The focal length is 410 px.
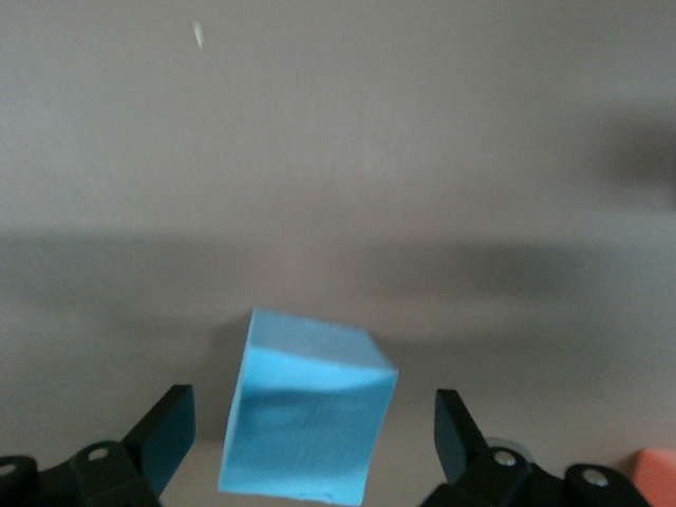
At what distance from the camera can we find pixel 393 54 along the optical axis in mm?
207

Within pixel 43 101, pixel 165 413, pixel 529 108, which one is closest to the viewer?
pixel 165 413

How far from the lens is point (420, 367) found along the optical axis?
0.230 metres

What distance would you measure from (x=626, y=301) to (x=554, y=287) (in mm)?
54

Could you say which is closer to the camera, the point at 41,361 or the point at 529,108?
the point at 41,361

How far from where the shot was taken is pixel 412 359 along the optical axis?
22.8cm

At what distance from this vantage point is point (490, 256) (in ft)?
0.758

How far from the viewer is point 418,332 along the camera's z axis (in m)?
0.228

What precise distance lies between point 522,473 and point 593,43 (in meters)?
0.237

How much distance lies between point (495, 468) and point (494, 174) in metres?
0.166

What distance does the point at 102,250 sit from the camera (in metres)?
0.192

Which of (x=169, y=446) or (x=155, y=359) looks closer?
(x=169, y=446)

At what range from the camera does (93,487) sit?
0.088m

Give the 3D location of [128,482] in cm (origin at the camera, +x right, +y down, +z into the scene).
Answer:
(-4.6, 4.8, 8.7)

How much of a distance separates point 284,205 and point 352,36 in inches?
3.58

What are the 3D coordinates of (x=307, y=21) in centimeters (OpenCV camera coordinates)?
(-1.6, -11.6, 20.0)

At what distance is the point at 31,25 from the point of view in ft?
0.581
